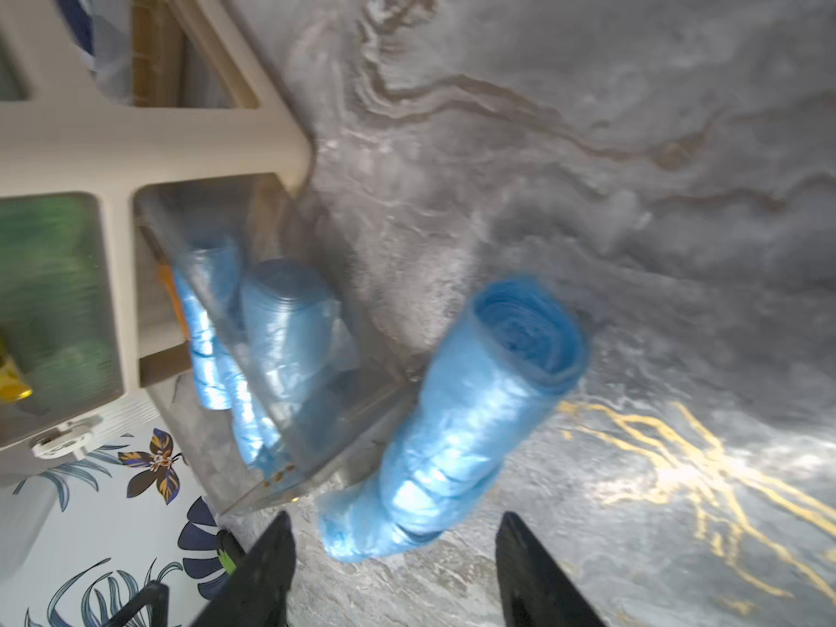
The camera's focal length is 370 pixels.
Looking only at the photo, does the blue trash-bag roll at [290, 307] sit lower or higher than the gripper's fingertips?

higher

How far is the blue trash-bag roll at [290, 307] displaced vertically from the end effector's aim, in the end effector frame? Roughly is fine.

up by 3 cm

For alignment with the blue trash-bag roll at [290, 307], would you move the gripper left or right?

left

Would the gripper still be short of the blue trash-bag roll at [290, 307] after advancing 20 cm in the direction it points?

no

